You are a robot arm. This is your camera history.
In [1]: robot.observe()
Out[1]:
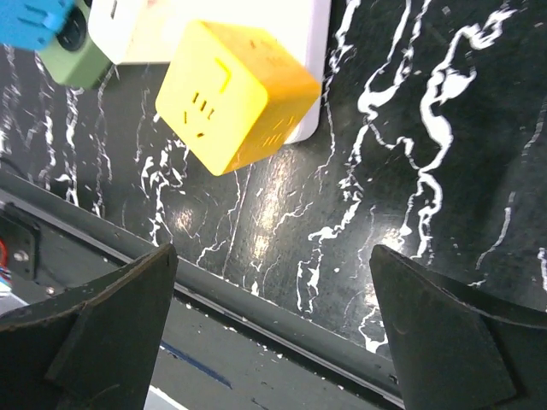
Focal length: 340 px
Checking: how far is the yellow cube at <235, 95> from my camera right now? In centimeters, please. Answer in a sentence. It's about 16.2 centimetres away.
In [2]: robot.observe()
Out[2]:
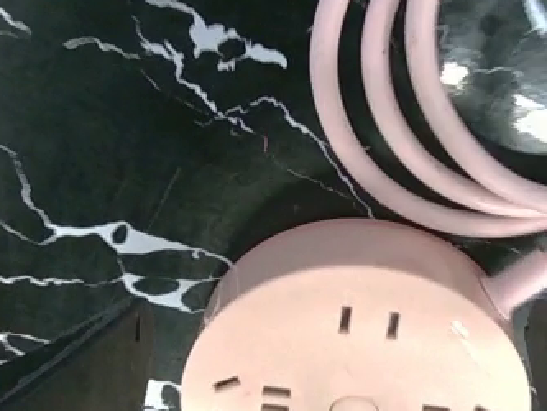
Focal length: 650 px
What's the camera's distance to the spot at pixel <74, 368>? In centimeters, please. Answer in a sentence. It's 10.7 centimetres away.
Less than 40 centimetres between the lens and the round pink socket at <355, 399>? Yes
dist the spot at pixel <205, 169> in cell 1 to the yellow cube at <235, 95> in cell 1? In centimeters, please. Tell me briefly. Approximately 13.5 centimetres.
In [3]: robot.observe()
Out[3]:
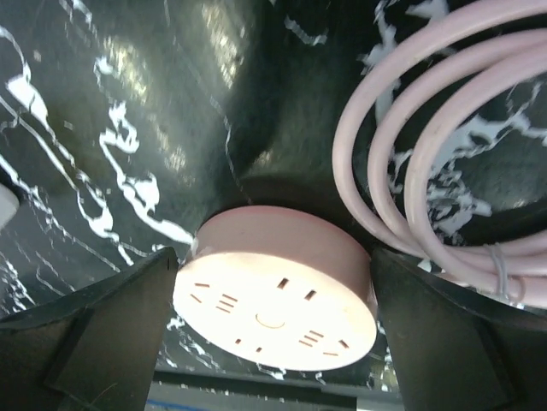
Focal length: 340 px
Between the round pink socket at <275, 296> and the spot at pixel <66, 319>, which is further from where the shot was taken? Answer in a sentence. I think the round pink socket at <275, 296>.
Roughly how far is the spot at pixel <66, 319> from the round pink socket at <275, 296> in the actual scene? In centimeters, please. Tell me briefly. 9.1 centimetres
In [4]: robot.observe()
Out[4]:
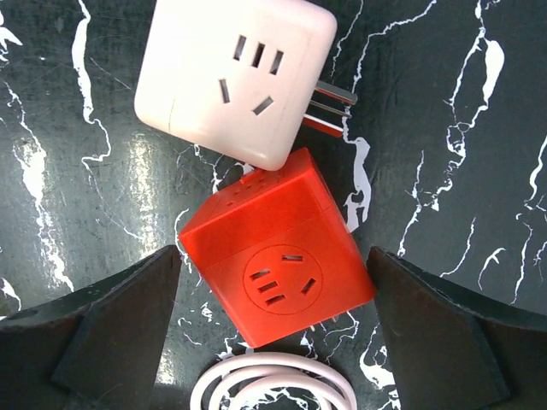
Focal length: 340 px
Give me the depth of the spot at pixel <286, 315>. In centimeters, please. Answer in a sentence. The camera is 13.2 centimetres from the spot at pixel <286, 315>.
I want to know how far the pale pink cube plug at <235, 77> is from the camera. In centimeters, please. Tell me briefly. 10.9 centimetres or so.
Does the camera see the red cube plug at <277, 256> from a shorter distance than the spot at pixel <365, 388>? Yes
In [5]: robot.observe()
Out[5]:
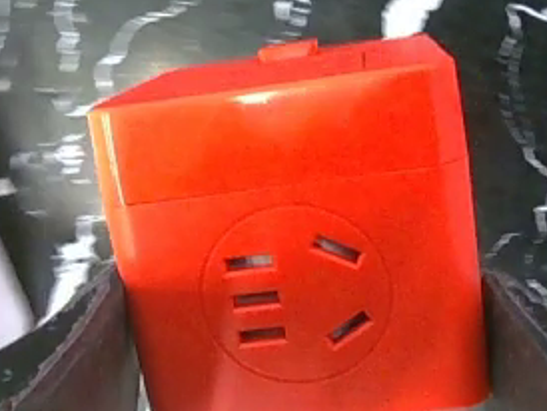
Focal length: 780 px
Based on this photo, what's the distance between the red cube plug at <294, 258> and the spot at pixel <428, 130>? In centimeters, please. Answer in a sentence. That's roughly 2.9 centimetres.
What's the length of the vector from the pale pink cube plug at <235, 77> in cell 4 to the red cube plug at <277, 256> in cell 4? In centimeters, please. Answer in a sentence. I get 6.4 centimetres.
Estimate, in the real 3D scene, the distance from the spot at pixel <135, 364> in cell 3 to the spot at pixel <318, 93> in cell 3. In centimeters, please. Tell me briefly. Just about 10.6 centimetres.
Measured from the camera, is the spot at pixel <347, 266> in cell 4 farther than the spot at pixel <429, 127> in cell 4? No
